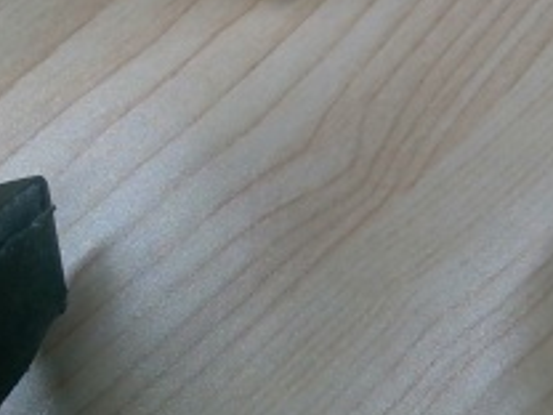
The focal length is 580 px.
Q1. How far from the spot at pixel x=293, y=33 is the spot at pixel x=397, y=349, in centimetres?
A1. The distance is about 8 cm.

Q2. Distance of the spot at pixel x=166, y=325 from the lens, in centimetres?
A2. Roughly 11 cm.

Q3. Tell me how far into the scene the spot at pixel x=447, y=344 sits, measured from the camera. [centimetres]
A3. I'd estimate 11 cm.

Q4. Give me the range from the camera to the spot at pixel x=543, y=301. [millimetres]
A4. Maybe 110 mm.

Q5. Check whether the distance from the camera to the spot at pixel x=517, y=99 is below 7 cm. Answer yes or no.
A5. No

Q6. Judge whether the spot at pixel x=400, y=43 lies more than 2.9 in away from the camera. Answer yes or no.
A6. Yes

